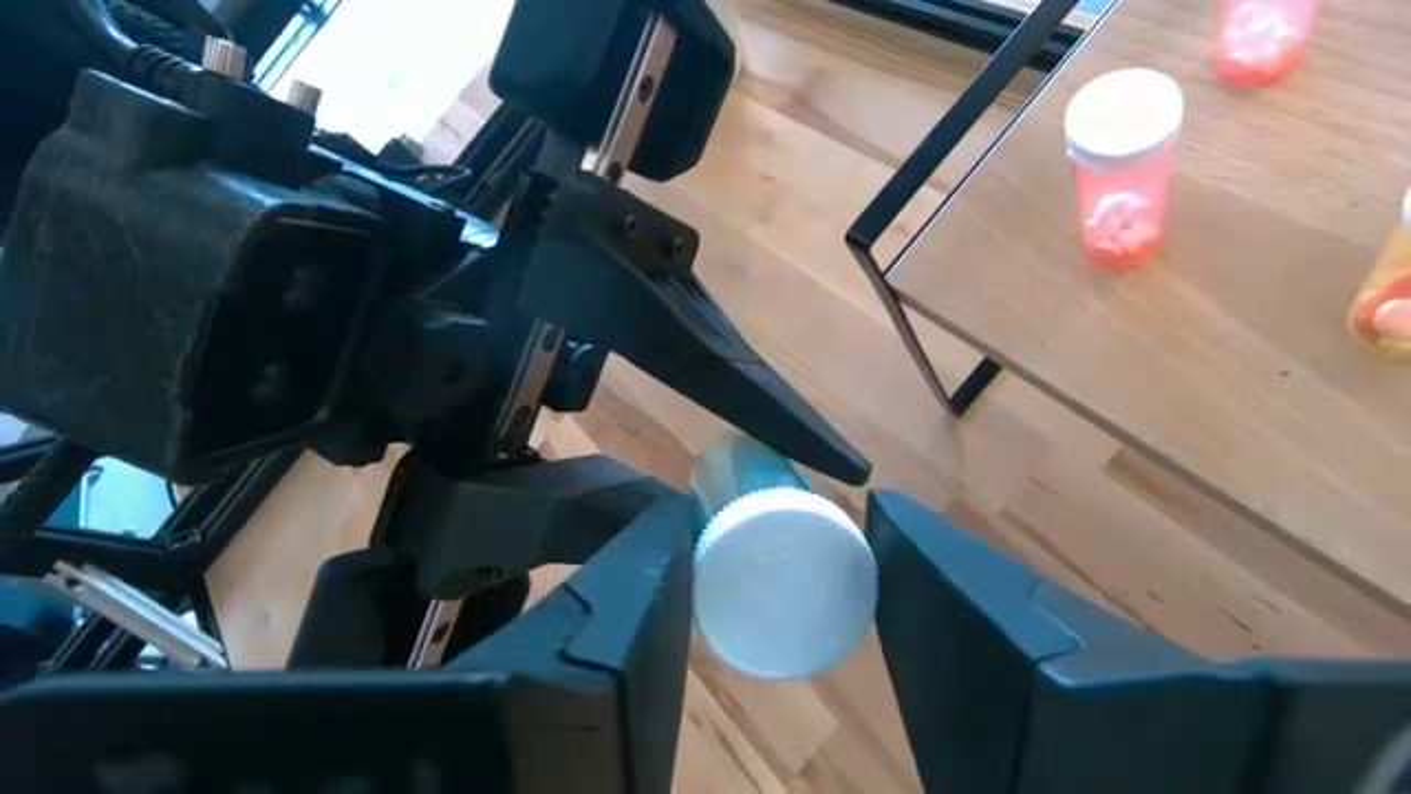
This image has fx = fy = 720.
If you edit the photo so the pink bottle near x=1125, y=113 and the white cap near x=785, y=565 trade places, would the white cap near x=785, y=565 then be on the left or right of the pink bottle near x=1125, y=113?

right

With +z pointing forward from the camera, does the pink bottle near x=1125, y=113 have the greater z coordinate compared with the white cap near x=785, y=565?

yes

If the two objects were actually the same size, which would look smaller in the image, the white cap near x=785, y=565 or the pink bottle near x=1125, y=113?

the pink bottle

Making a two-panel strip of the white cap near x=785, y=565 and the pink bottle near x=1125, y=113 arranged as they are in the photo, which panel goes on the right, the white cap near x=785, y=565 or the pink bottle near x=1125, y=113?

the pink bottle

